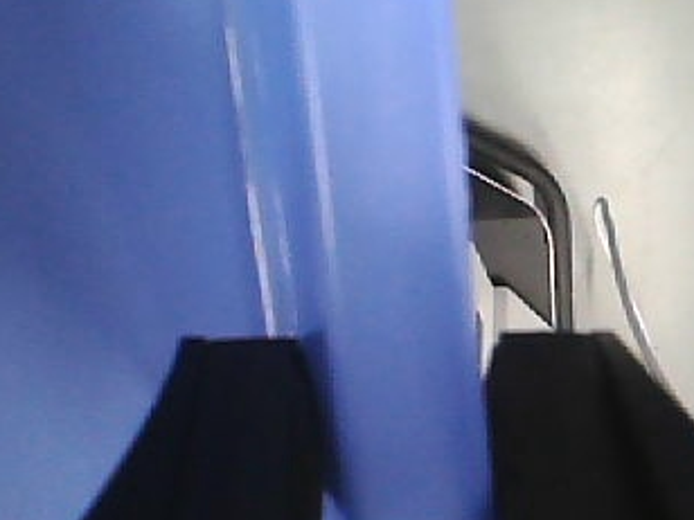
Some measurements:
Looking through the camera, the point at [686, 124] is about 37.8 inches away.
Seen from the camera, the point at [672, 437] lies at a depth of 3.7 inches.
Checking the point at [370, 230] against the point at [598, 260], the farther from the camera turns out to be the point at [598, 260].
